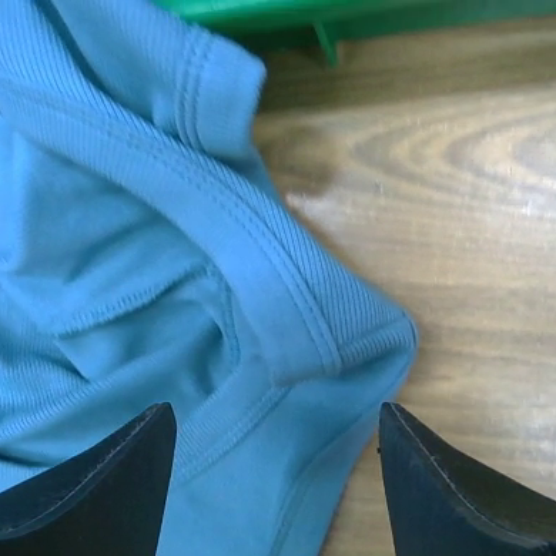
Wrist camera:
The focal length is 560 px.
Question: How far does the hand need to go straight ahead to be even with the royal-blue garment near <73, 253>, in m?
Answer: 0.063 m.

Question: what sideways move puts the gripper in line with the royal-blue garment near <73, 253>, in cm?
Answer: 6.9 cm left.

